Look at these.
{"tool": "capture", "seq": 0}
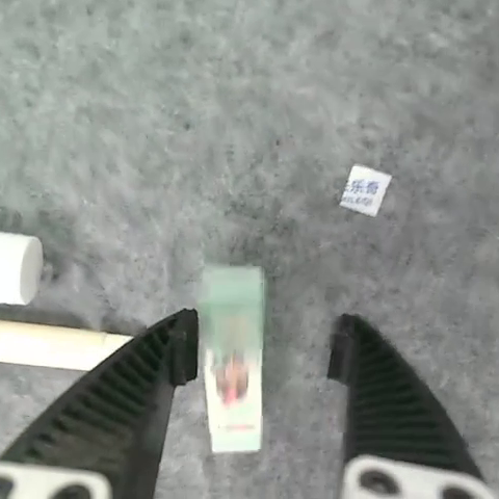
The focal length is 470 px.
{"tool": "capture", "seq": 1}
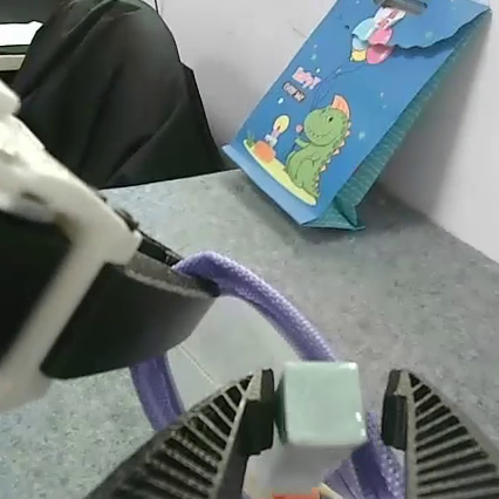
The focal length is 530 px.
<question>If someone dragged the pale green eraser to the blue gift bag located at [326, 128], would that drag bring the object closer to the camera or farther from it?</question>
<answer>farther</answer>
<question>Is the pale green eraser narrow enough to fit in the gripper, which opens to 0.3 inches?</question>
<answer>No.</answer>
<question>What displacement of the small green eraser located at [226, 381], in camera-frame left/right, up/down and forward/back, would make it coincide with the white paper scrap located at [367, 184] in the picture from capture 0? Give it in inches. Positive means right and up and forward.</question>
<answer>(1.7, 2.3, 0.5)</answer>
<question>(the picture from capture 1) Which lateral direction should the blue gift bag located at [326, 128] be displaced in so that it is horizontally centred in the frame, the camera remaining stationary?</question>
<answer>left</answer>
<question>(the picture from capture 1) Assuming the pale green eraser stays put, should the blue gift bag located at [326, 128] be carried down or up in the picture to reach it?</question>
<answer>down</answer>
